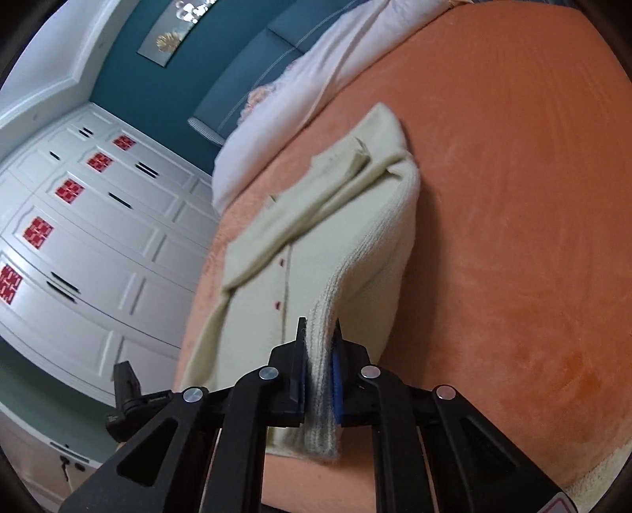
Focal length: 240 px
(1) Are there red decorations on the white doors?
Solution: Yes, the white doors have red patterned squares on them.
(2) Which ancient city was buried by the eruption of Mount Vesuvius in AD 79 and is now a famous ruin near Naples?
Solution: The city was Pompeii.
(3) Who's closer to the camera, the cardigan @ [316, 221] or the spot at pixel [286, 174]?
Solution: Weighing the cardigan @ [316, 221] against the spot at pixel [286, 174] for camera distance, the nearer is the cardigan @ [316, 221].
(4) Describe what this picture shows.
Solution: A black gripper is at the edge of a bed with an orange cover, holding part of a folded cream knit garment, with white wardrobe doors and a teal wall behind.
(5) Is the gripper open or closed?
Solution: The gripper is partly open, with a fold of fabric between its jaws.
